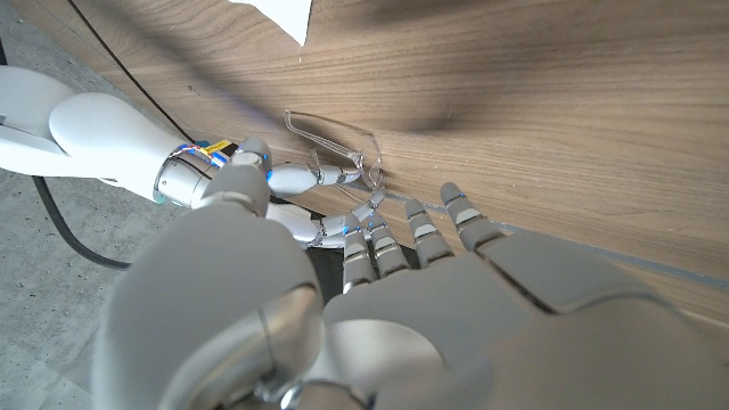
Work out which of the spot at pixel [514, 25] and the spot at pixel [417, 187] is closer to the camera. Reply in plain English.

The spot at pixel [514, 25] sits closer.

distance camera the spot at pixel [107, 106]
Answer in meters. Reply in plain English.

About 0.259 m from the camera.

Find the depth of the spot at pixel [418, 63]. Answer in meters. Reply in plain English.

The spot at pixel [418, 63] sits about 0.195 m away.

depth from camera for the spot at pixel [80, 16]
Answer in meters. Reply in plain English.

0.420 m, roughly.

